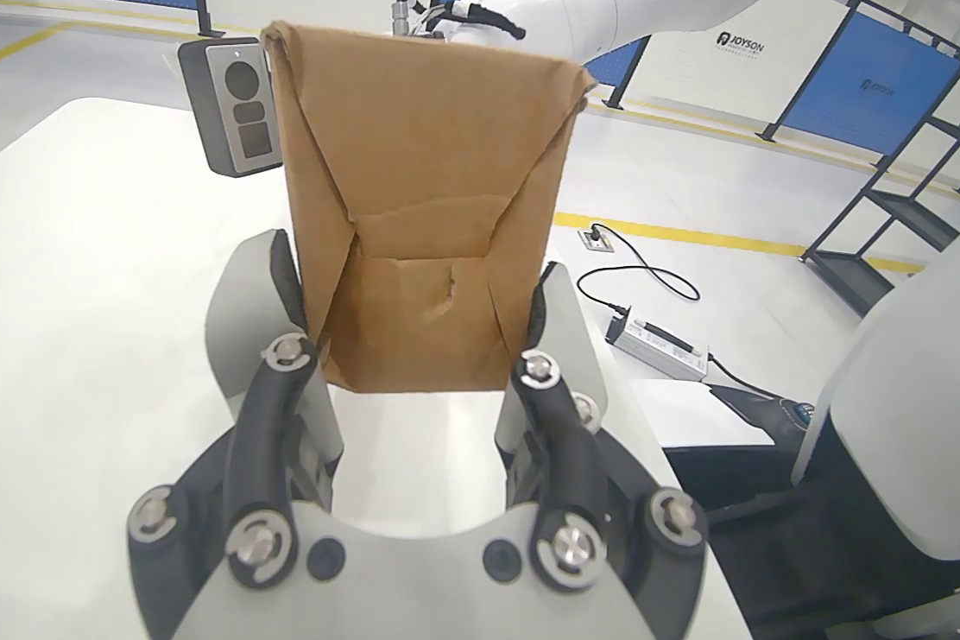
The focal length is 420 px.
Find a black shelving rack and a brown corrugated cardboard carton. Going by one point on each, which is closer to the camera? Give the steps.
Black shelving rack: at (848, 272), depth ~ 174.5 cm
Brown corrugated cardboard carton: at (426, 155), depth ~ 9.0 cm
Compare the depths: 9.0 < 174.5
Answer: brown corrugated cardboard carton
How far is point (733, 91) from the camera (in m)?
3.025
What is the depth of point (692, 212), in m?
2.020
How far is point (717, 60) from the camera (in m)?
2.876
